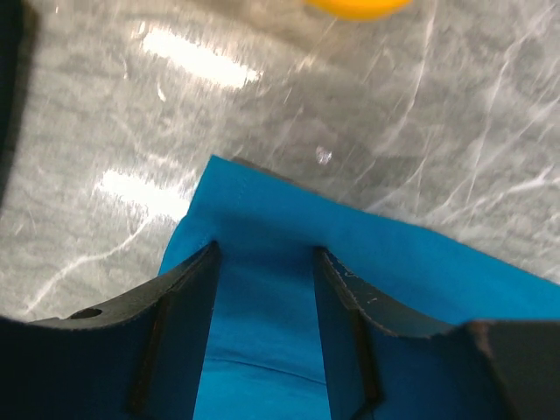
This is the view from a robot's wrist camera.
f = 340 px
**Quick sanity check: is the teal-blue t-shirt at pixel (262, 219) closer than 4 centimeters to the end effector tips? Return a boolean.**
True

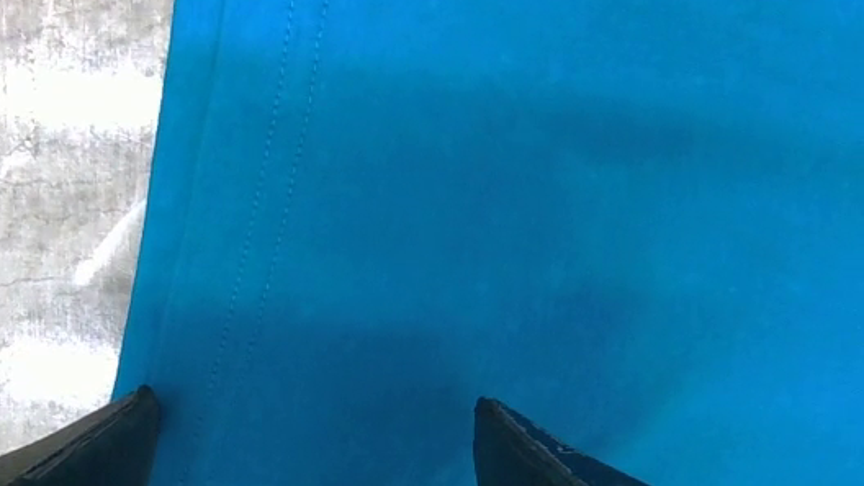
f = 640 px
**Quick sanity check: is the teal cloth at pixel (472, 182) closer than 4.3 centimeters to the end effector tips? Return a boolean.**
False

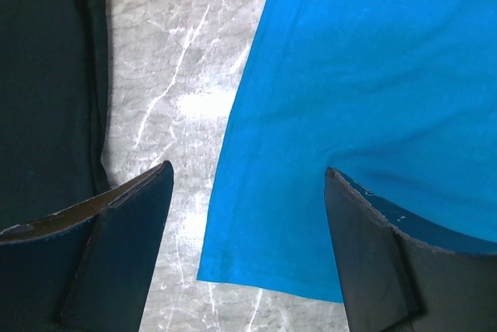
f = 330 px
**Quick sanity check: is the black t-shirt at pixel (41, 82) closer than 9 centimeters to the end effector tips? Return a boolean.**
False

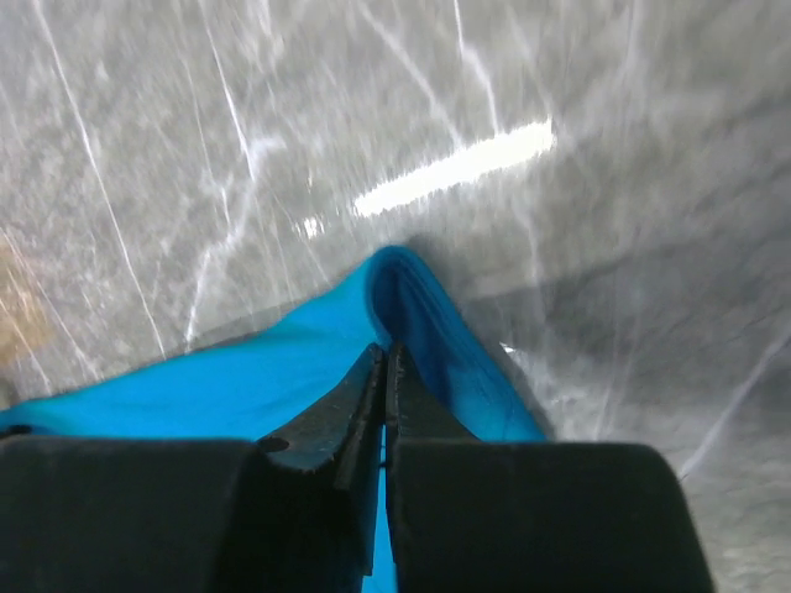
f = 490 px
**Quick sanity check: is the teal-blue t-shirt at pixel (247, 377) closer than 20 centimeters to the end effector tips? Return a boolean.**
True

